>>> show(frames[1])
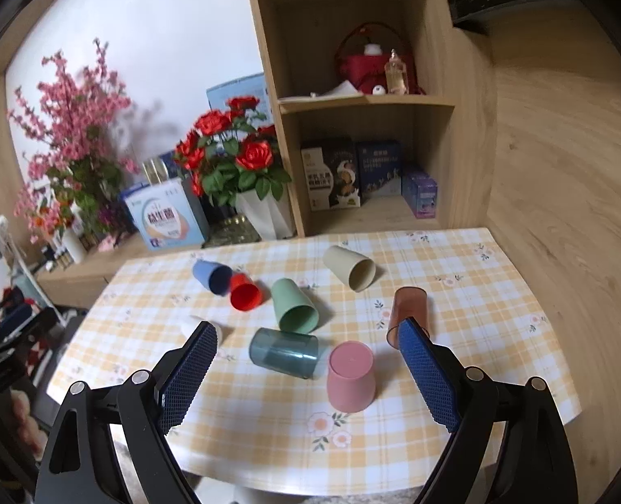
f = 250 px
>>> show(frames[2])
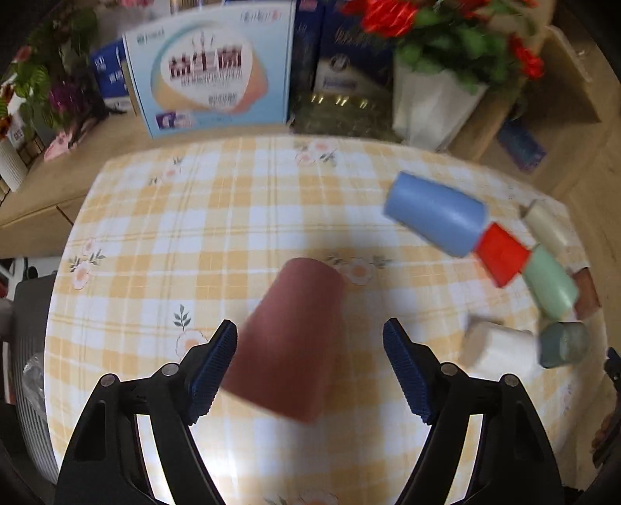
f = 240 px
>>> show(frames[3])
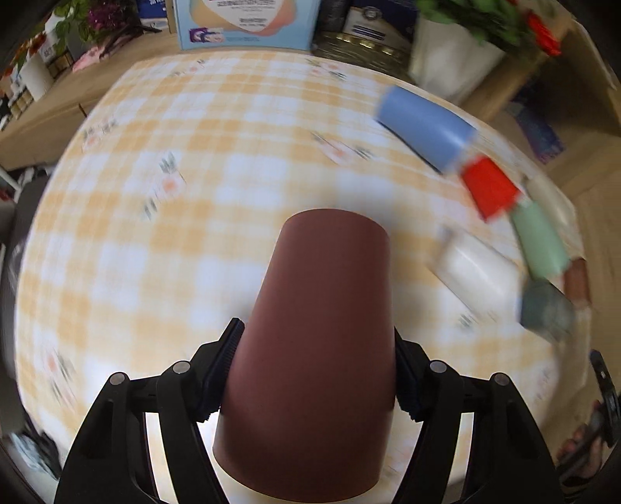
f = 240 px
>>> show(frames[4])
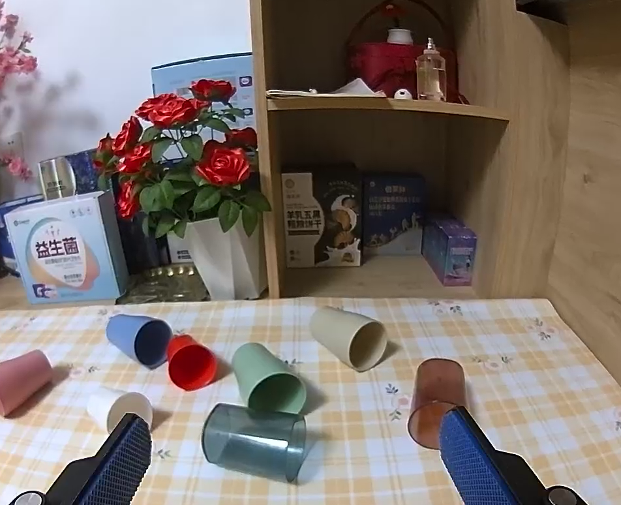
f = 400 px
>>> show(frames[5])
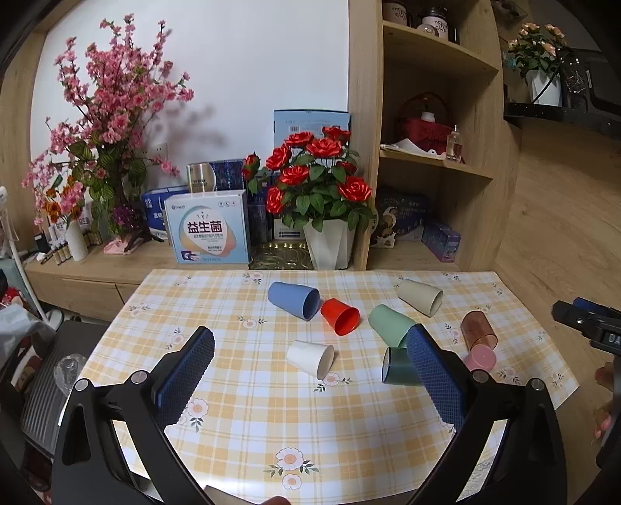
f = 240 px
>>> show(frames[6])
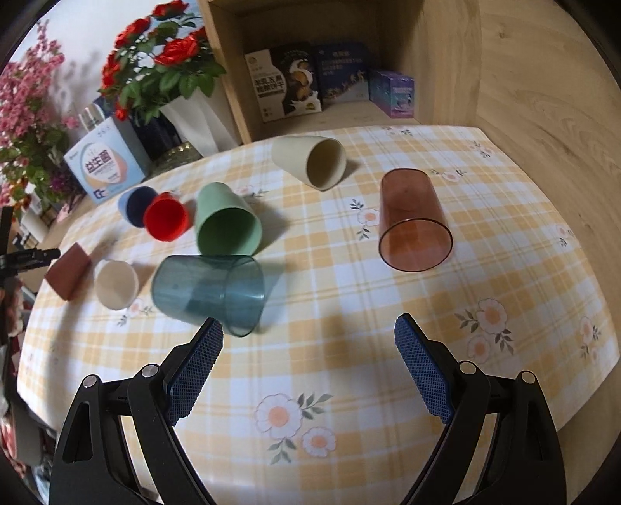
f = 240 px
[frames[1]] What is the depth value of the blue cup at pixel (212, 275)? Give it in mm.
533 millimeters
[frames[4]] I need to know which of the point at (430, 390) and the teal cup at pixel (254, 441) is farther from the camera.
the point at (430, 390)
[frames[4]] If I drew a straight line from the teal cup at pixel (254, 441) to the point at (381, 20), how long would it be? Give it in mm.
877 millimeters
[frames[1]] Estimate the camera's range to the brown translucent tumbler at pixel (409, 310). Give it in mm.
361 millimeters
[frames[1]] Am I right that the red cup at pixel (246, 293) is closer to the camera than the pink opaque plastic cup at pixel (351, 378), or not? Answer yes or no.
no
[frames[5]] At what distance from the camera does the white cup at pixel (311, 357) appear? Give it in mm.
365 millimeters
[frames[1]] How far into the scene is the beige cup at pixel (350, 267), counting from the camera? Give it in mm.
466 millimeters
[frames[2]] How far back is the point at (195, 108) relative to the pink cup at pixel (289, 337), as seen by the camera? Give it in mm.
194 millimeters
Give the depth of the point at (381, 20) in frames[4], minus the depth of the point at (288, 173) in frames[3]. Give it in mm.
601 millimeters
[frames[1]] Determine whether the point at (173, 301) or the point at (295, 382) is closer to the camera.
the point at (295, 382)
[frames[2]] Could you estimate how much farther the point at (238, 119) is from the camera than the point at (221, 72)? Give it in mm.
86 millimeters
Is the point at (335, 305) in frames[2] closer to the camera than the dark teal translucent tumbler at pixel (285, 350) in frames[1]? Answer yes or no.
yes
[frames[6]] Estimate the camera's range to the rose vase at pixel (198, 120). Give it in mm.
406 millimeters
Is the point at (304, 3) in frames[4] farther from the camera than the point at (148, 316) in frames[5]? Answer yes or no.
yes
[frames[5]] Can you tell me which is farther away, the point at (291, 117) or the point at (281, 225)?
the point at (281, 225)
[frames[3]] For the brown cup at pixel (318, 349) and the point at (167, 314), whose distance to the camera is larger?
the point at (167, 314)
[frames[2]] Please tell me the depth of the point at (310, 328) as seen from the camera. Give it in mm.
133 millimeters
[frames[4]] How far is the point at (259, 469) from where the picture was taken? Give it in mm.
339 millimeters
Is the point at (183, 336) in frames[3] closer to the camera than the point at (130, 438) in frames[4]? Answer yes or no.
no
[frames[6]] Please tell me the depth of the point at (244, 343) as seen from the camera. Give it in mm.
206 millimeters
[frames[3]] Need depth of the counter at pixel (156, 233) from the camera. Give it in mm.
171 millimeters
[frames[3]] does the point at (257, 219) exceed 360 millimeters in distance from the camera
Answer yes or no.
no
